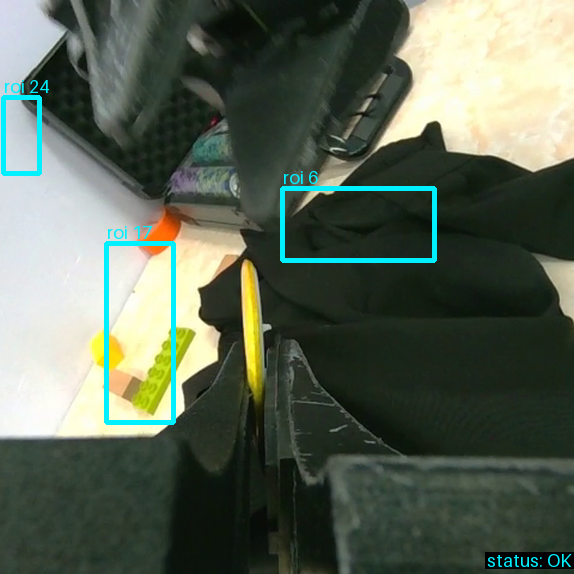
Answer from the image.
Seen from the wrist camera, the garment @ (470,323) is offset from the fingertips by 113 millimeters to the right.
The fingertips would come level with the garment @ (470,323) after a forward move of 89 millimeters.
